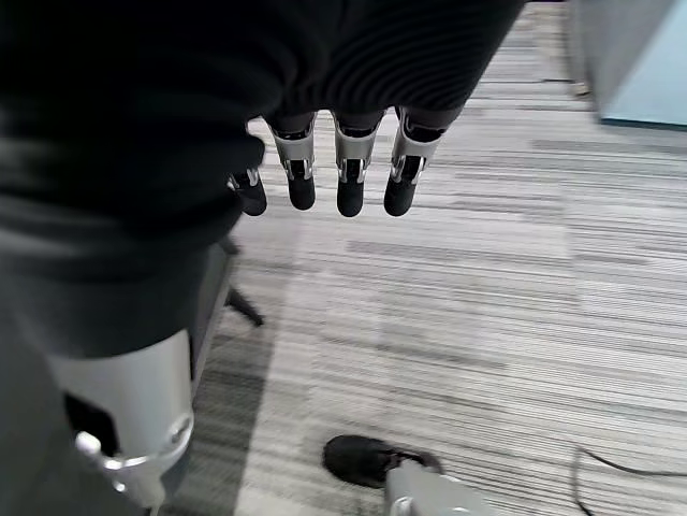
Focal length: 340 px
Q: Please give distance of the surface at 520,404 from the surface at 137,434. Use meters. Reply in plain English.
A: It's about 0.630 m.
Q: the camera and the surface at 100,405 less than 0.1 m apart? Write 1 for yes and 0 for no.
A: 1
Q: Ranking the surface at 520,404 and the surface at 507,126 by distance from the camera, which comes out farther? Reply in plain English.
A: I'd go with the surface at 507,126.
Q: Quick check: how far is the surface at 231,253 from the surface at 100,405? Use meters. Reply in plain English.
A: That's roughly 0.403 m.
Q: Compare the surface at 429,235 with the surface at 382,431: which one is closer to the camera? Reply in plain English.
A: The surface at 382,431 sits closer.
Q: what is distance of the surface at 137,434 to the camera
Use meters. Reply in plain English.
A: The depth is 0.077 m.
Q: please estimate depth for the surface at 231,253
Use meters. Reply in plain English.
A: It's 0.461 m away.
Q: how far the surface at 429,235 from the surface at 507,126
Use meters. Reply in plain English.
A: About 0.366 m, straight-line.
